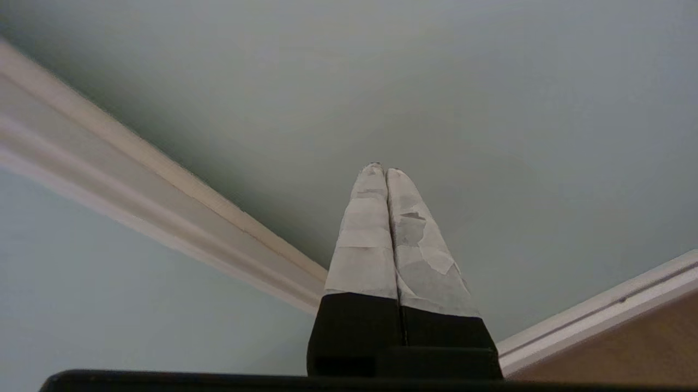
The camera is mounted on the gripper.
how far is the surface at (613, 352) from the surface at (674, 359) in real life
A rough figure will do. Say it as you would aloud.
=> One hundred eight millimetres
What depth would a depth sensor at the camera report for the surface at (674, 359)? A rough figure will do. Say it as you would aloud.
=> Six hundred eighty-four millimetres
Estimate the true distance between the surface at (676, 348) and the surface at (664, 360). A rough figure will do. Say it as you would aloud.
=> Thirty-six millimetres
Tell me the distance from the viewpoint to the surface at (613, 352). A rough figure will do. Say it as you would aloud.
=> Seven hundred five millimetres
i need the depth for the surface at (676, 348)
A rough figure will do. Say it as you would aloud.
=> Six hundred seventy-six millimetres
how far away is the surface at (664, 360) from the camera in this shot
A rough figure will do. Say it as you would aloud.
=> Six hundred eighty-nine millimetres
